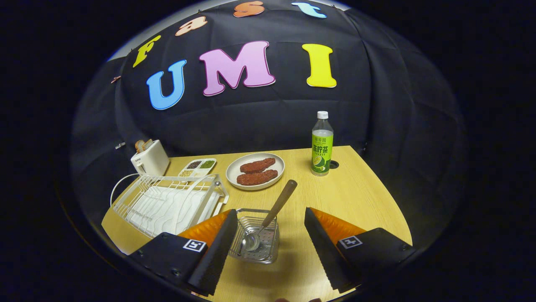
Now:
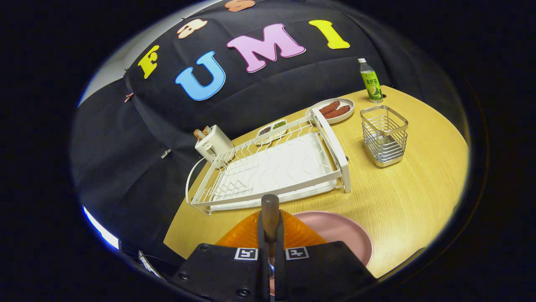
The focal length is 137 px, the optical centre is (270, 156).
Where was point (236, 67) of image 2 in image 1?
[196, 85]
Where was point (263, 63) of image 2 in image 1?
[221, 87]
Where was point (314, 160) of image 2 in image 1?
hidden
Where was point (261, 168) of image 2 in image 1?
[164, 205]
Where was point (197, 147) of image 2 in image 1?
[132, 159]
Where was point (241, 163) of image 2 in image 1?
[159, 190]
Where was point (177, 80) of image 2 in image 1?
[148, 81]
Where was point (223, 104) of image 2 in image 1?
[174, 120]
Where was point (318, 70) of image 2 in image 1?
[278, 110]
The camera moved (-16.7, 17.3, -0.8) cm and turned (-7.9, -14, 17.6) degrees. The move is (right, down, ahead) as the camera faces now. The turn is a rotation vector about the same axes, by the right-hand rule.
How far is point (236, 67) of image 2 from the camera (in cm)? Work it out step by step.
Same point in image 1: (196, 85)
Lens distortion: too large to triangulate
Estimated depth ≈ 55.9 cm
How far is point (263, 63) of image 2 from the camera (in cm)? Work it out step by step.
Same point in image 1: (221, 87)
Lens distortion: too large to triangulate
Estimated depth ≈ 54.4 cm
